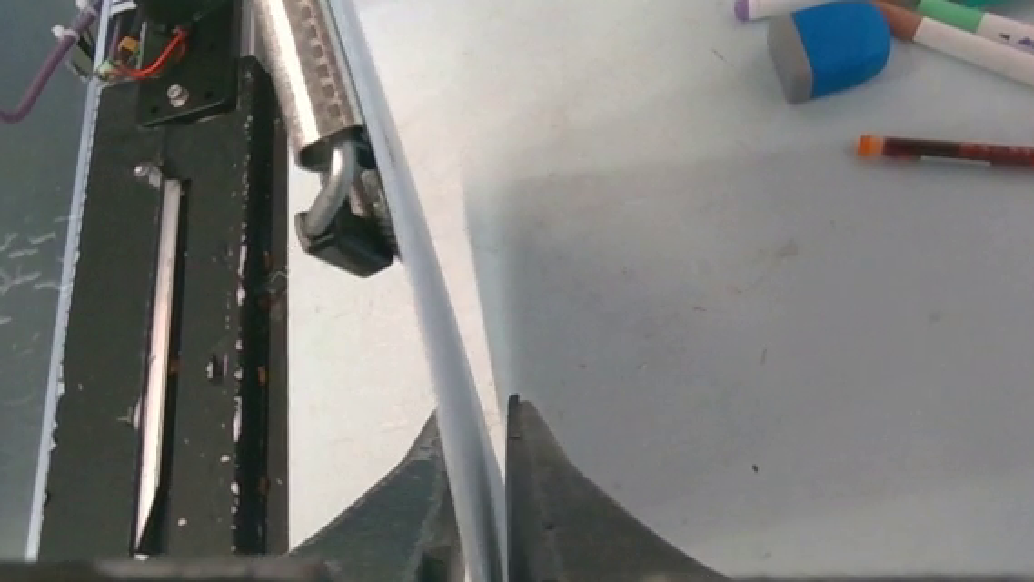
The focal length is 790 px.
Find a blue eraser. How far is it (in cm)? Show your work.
Pixel: (829, 40)
Edge pixels: (820, 5), (843, 89)
Apparent span = sqrt((843 - 820)**2 + (89 - 5)**2) = 87 px
Actual span ~ 4.5 cm
Distance = focal length * actual span / apparent span = 790 * 4.5 / 87 = 40.9 cm
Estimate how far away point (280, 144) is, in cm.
49.1
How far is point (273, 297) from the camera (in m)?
0.448
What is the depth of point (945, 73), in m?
0.389
